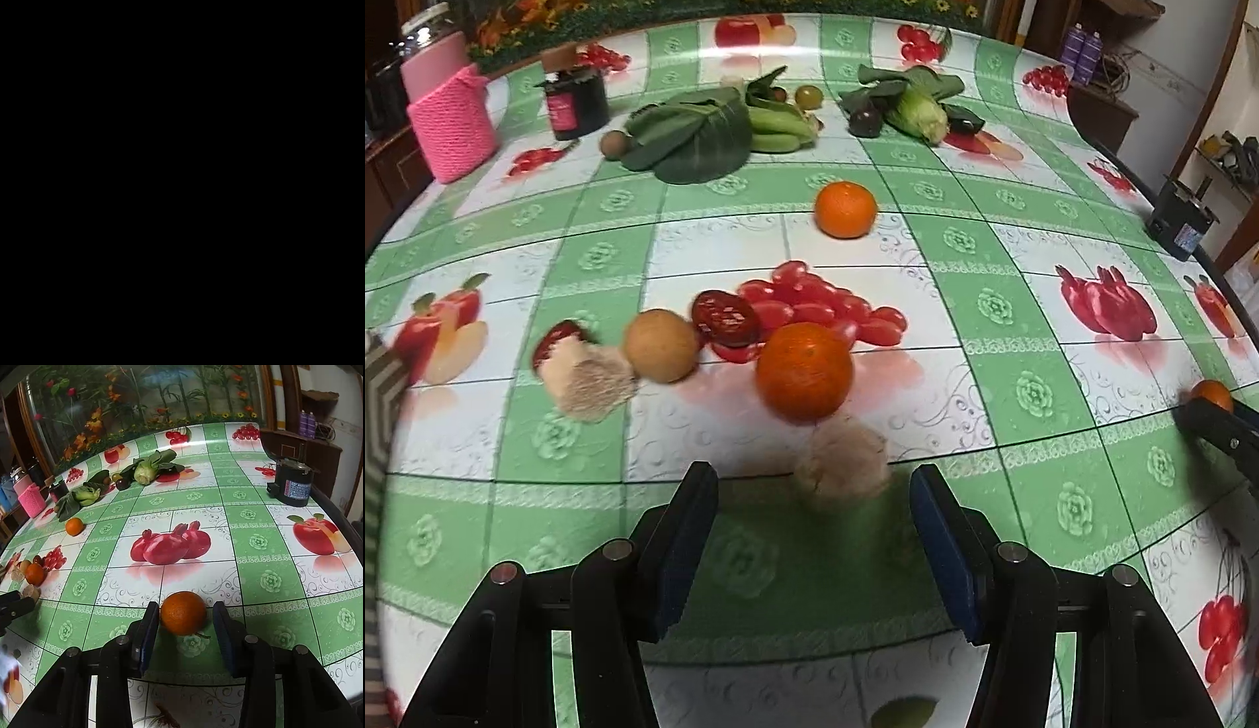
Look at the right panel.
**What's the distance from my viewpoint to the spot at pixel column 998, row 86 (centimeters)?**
39.0 cm

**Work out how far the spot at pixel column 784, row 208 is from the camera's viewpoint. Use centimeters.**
21.2 cm

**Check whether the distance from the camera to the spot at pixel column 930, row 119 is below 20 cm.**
nope

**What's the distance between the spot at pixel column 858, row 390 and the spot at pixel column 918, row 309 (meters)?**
0.053 m

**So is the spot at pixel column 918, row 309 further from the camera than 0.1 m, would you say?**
yep

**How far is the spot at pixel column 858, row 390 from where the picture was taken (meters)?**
0.151 m

